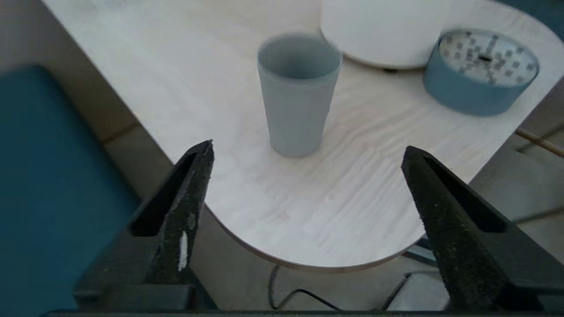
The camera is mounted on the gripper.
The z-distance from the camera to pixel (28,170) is 75 centimetres.
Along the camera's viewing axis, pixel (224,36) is 54 centimetres out.
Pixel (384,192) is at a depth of 33 centimetres.
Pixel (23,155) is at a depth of 79 centimetres.
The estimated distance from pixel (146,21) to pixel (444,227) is 66 centimetres.
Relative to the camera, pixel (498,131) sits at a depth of 38 centimetres.
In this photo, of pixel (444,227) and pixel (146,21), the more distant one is pixel (146,21).
